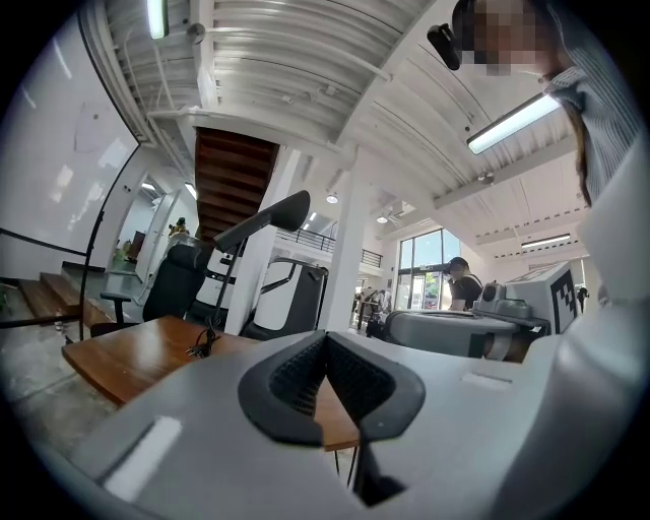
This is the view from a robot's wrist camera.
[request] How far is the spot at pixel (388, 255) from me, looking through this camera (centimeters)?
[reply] about 754.7 centimeters
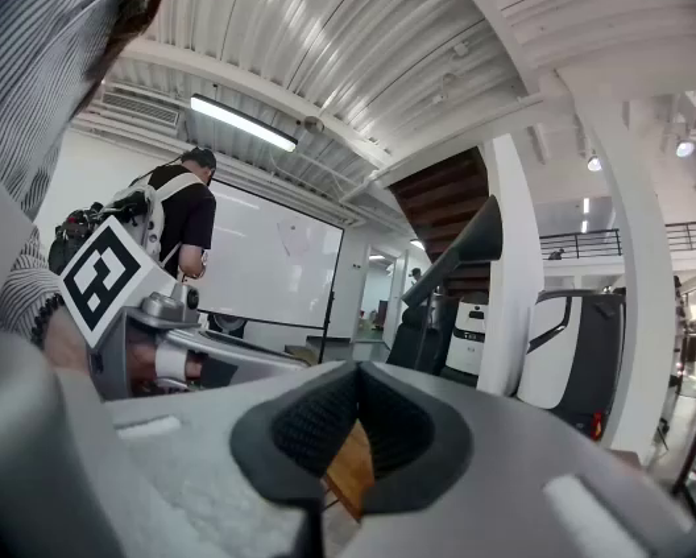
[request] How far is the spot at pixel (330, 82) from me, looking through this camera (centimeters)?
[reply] about 137.8 centimeters
